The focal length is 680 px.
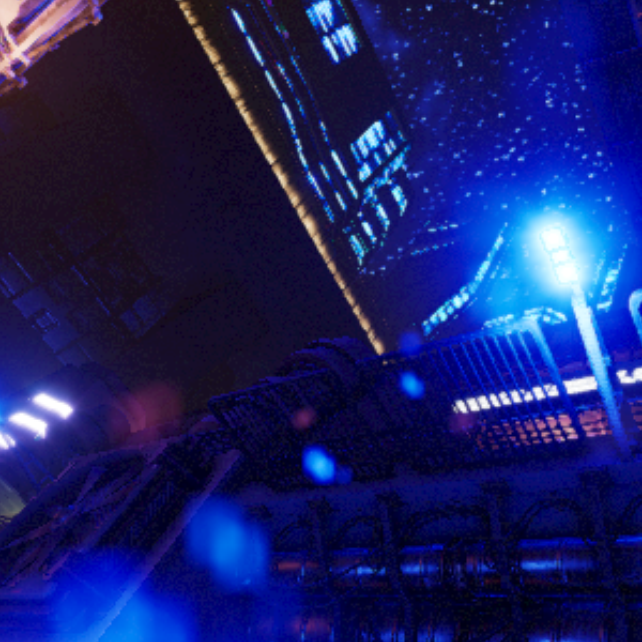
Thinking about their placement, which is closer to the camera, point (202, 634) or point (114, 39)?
point (202, 634)

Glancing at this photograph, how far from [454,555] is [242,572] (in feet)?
16.0

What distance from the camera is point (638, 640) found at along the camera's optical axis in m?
8.51

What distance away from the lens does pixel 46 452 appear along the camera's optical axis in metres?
33.6

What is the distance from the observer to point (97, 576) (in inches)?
460

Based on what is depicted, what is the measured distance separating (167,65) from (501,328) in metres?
84.0

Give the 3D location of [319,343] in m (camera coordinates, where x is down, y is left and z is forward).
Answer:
(1.09, -0.05, 26.39)

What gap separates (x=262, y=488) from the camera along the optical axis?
521 inches

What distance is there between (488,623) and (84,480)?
9.64 metres

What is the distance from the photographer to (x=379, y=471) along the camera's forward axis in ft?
37.1

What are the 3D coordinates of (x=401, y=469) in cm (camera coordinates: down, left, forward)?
(259, -138, 1126)

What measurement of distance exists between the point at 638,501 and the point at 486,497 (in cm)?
211

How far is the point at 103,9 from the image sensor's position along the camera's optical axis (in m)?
81.8

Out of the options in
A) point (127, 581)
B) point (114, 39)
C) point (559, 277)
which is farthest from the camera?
point (114, 39)

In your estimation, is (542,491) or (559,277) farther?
(542,491)

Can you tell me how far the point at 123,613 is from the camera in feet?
36.5

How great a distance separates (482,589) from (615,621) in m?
2.02

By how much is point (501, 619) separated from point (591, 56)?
9.61m

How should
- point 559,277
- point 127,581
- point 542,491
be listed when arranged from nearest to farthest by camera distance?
1. point 559,277
2. point 542,491
3. point 127,581

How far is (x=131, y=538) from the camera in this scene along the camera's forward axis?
12.2m

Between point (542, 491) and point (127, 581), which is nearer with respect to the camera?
point (542, 491)

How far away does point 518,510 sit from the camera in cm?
1002

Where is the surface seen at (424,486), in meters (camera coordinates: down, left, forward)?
(2.71, -1.68, 10.55)
